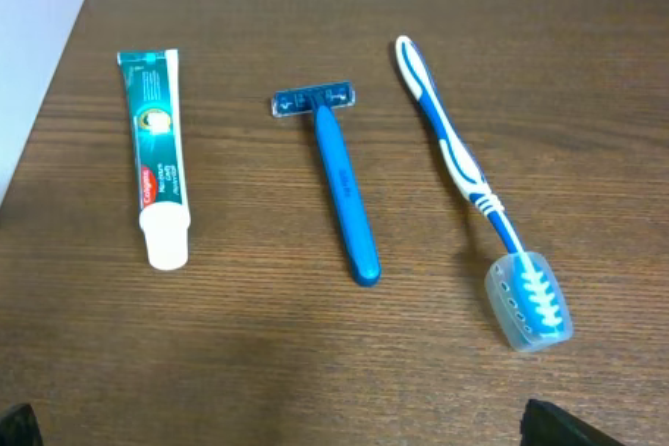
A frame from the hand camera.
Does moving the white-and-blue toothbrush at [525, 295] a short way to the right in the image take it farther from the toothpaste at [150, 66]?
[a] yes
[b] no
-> [a]
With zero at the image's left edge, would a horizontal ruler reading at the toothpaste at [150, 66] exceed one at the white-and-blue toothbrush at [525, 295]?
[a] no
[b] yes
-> [a]
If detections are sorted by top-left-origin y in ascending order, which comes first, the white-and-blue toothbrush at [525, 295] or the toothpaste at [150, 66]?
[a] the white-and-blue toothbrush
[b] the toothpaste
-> [b]
